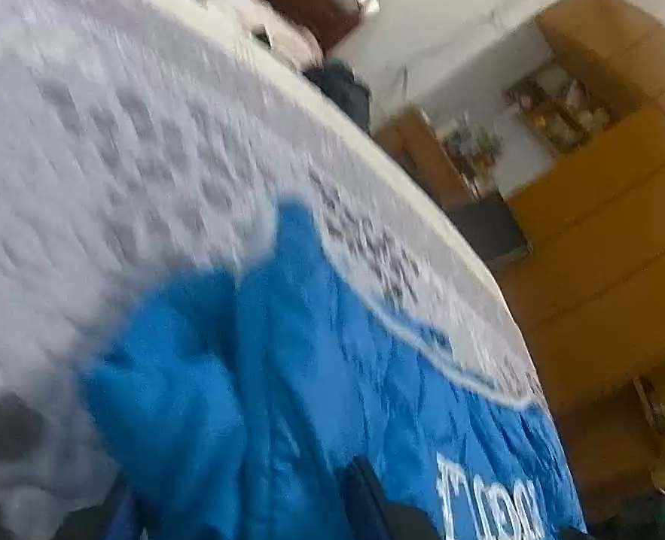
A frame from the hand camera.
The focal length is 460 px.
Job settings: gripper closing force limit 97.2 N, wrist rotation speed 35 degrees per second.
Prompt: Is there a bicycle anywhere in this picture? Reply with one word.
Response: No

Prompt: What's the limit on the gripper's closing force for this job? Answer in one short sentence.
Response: The gripper closing force limit is 97.2 N.

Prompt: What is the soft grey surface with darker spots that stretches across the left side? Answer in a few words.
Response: A fuzzy blanket or bedspread

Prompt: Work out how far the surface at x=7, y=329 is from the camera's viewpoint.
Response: Seen from the camera, the surface at x=7, y=329 lies at a depth of 0.127 m.

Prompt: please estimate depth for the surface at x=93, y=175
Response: The camera's distance to the surface at x=93, y=175 comes out to 0.207 m.

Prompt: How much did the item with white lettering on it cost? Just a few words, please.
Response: Can't tell from the photo

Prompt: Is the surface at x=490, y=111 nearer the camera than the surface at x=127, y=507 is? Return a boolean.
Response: False

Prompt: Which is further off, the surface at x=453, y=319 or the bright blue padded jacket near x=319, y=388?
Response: From the camera's viewpoint, the farther of the surface at x=453, y=319 and the bright blue padded jacket near x=319, y=388 is the surface at x=453, y=319.

